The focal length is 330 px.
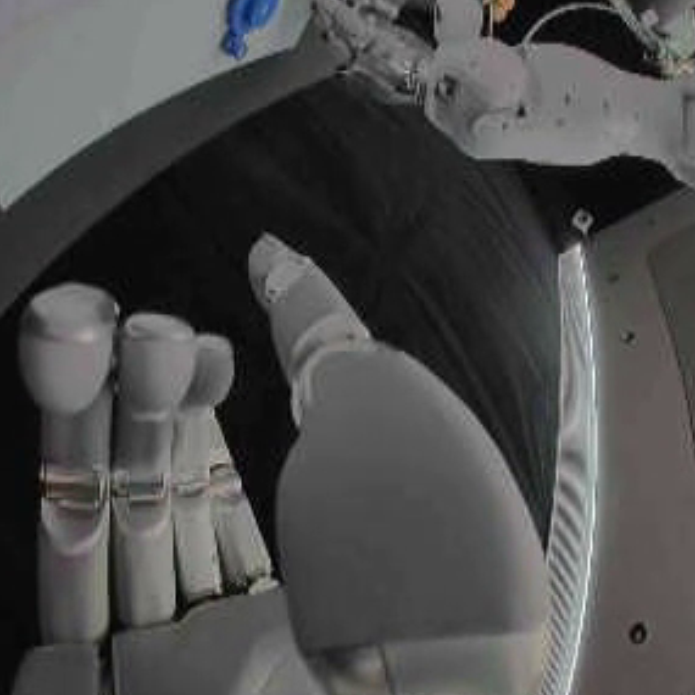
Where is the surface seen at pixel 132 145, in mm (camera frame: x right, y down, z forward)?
(-190, -160, 246)

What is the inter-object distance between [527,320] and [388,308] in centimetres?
104.3

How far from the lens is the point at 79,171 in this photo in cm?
19.9

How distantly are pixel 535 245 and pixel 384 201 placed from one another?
5.324ft

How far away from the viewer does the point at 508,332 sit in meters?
1.339

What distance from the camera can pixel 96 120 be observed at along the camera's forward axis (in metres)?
0.176

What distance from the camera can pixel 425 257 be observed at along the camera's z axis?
1083mm

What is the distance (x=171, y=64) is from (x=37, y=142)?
122 millimetres

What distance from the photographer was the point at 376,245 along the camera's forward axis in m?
0.941

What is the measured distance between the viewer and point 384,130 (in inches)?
48.08

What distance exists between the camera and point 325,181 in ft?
2.926

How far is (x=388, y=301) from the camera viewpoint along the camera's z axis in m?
0.894

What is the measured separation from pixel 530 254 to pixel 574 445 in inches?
38.81

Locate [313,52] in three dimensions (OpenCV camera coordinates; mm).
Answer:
(-36, -380, 458)

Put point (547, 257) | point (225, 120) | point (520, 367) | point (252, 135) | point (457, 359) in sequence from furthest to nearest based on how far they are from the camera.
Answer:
point (547, 257)
point (520, 367)
point (457, 359)
point (252, 135)
point (225, 120)

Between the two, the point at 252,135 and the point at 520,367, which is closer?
the point at 252,135

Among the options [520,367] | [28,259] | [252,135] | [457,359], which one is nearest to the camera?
[28,259]

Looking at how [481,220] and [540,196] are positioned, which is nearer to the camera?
[481,220]

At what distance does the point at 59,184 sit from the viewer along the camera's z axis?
18.4cm

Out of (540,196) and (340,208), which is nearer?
(340,208)

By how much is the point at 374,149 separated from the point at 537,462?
113.7 centimetres

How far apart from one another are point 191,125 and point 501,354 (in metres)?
1.211

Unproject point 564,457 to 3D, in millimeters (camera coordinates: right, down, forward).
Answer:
(1066, 381, 1399)
